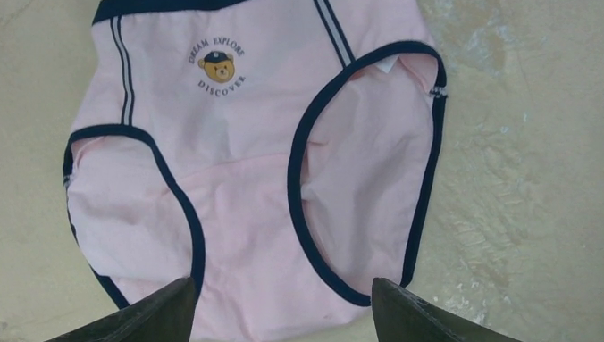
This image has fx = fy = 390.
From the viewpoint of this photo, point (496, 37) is 234 mm away.
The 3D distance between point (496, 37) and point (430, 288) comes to 156 mm.
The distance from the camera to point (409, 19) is 238 mm.
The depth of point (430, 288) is 240 mm.
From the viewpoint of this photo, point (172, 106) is 260 mm away.
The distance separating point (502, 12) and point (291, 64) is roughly 127 mm.
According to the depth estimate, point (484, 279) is 236 mm from the camera.
